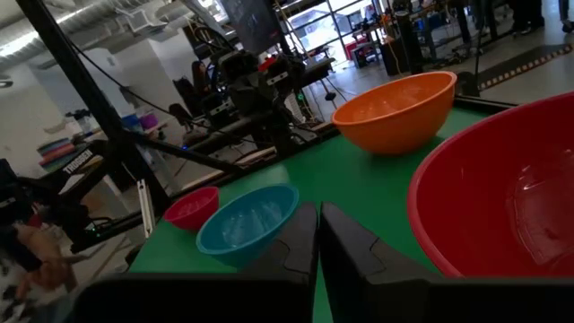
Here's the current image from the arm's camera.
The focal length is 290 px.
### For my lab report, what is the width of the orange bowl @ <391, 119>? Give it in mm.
Approximately 174 millimetres.

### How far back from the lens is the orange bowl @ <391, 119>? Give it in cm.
Approximately 43.2 centimetres.

